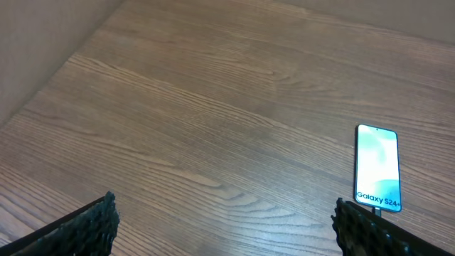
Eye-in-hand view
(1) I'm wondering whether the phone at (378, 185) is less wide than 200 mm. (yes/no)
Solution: Yes.
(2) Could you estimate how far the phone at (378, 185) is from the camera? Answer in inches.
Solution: It's roughly 15.9 in from the lens.
